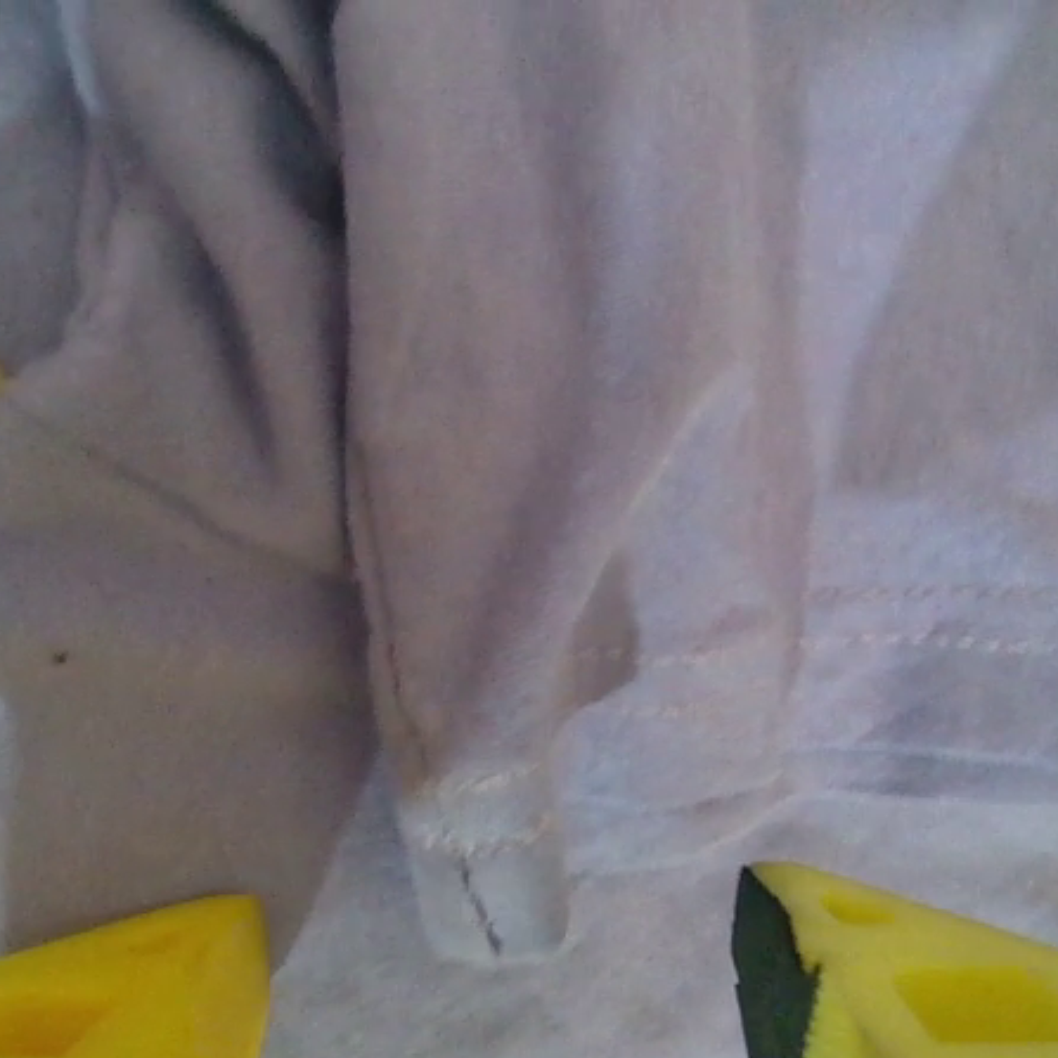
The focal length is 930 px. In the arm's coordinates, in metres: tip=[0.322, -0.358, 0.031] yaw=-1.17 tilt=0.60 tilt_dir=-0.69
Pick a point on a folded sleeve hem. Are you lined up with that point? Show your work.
Folded sleeve hem: pixel (486, 865)
Going straight down, the gripper lands at: (493, 911)
Offset right in the picture ≈ -0.001 m
Offset up in the picture ≈ 0.006 m
Picture right, in the arm's axes = (cos(yaw), sin(yaw)) = (cos(-1.17), sin(-1.17)) = (0.390, -0.921)
Picture up, in the arm's axes = (-sin(yaw), cos(yaw)) = (0.921, 0.390)
Move = offset right × picture right + offset up × picture up = -0.001 × (0.390, -0.921) + 0.006 × (0.921, 0.390) = (0.005, 0.003) m
Goal = tip + move = (0.322, -0.358) + (0.005, 0.003) = (0.327, -0.355) m
Distance to move = √(0.005² + 0.003²) = 0.006 m
Lined up (within 0.02 m)? 0.006 < 0.02, so yes
